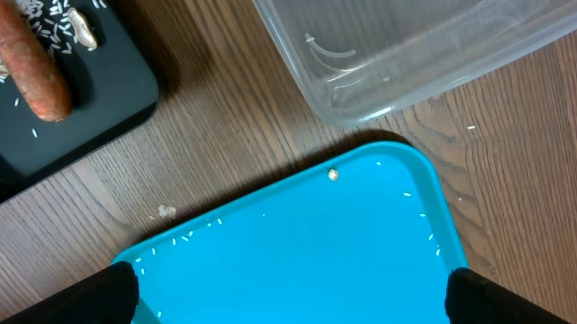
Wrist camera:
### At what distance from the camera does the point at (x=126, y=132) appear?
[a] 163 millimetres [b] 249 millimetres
[b]

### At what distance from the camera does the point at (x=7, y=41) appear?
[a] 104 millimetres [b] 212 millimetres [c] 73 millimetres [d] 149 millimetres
[b]

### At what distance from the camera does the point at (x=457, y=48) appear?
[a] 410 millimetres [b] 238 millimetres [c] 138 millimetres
[b]

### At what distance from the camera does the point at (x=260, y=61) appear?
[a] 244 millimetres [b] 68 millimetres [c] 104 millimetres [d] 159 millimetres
[a]

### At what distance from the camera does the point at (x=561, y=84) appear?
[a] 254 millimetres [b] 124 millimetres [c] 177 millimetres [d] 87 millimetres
[a]

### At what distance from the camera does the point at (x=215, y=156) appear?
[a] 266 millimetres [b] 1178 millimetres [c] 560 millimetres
[a]

